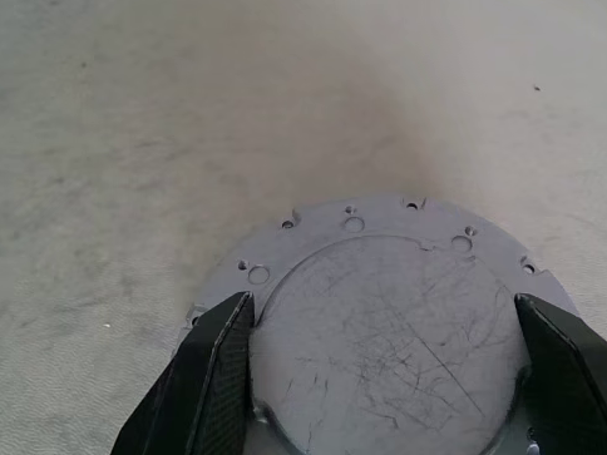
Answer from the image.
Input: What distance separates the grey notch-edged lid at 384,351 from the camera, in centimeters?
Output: Maybe 9.6 centimeters.
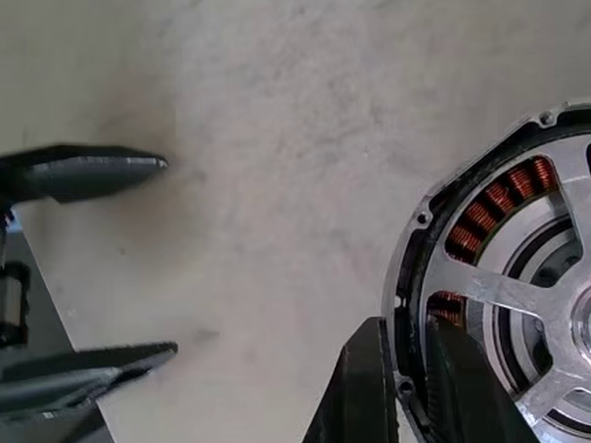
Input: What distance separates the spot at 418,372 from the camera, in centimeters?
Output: Maybe 9.5 centimeters.
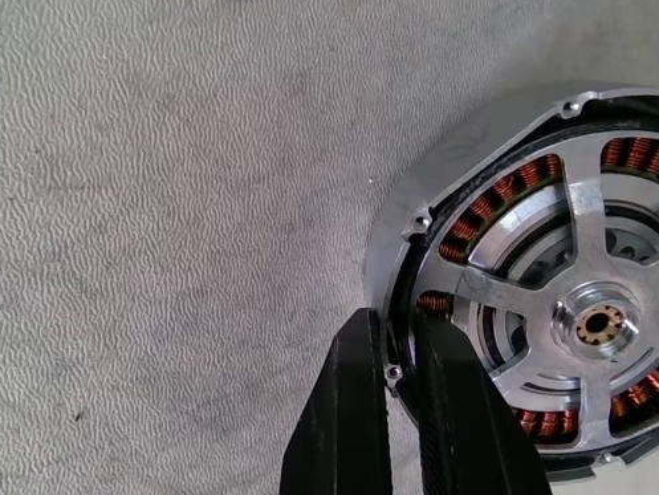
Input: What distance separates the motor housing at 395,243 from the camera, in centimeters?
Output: Maybe 9.7 centimeters.
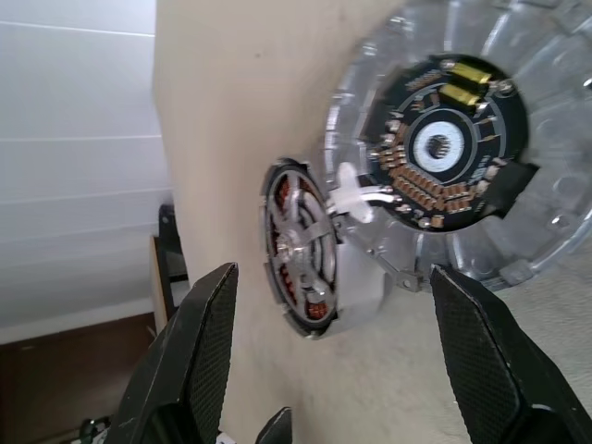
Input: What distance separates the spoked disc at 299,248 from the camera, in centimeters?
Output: Maybe 18.8 centimeters.
